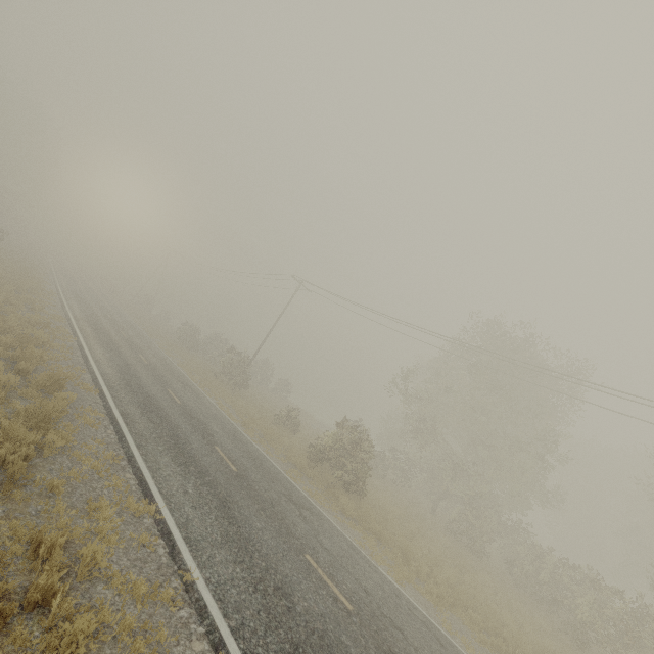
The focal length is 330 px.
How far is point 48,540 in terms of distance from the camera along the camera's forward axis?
5230 mm

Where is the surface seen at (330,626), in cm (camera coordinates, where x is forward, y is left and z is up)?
(692, -8, -635)

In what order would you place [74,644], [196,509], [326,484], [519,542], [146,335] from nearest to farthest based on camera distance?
[74,644], [196,509], [326,484], [519,542], [146,335]

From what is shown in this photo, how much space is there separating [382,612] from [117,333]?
23656 mm

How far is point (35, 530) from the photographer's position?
540 cm

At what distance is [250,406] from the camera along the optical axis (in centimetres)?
2547

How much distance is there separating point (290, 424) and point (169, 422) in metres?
13.1

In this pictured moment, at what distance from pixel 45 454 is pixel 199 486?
3842mm

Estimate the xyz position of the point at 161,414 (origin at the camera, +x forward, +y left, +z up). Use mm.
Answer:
(13359, 6742, -3569)

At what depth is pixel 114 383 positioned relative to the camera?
13.9m

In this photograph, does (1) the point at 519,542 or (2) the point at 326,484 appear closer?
(2) the point at 326,484

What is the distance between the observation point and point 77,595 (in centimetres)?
496

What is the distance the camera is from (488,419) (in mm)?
23328

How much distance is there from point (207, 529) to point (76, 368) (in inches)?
384

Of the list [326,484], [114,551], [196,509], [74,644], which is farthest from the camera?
[326,484]

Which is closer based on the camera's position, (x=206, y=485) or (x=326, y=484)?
(x=206, y=485)

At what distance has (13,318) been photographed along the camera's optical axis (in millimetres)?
14227

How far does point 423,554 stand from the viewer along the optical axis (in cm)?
1483

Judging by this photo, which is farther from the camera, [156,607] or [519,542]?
[519,542]

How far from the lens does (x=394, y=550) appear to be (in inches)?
535

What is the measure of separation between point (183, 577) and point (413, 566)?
10.5 metres

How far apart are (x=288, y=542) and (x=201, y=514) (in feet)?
8.65
